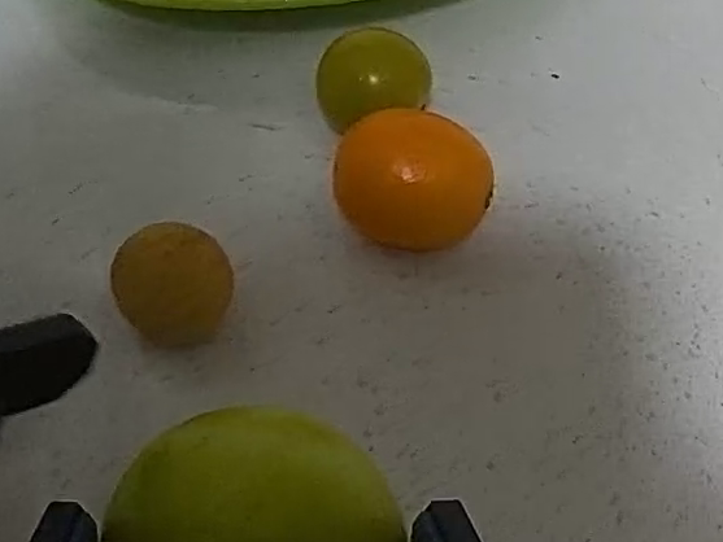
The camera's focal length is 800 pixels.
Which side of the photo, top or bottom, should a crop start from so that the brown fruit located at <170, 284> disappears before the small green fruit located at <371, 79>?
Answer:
Bottom
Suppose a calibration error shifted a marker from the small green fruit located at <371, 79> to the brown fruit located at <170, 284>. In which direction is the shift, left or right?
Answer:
Left
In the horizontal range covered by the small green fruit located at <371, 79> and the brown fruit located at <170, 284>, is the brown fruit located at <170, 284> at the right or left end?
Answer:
Left
